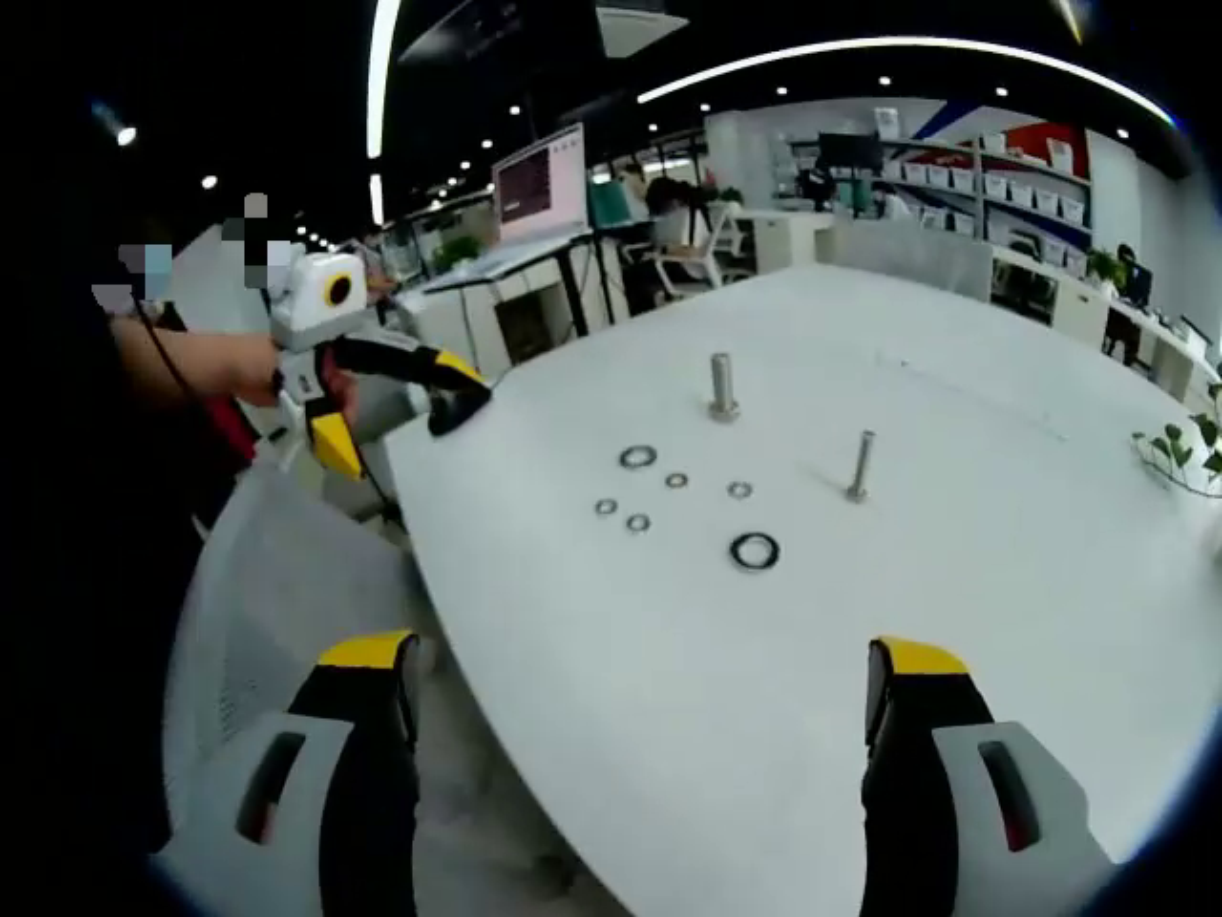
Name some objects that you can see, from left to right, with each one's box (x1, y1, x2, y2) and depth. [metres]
laptop: [420, 124, 590, 292]; 0.709 m
silver metal bolt: [708, 353, 739, 422]; 0.377 m

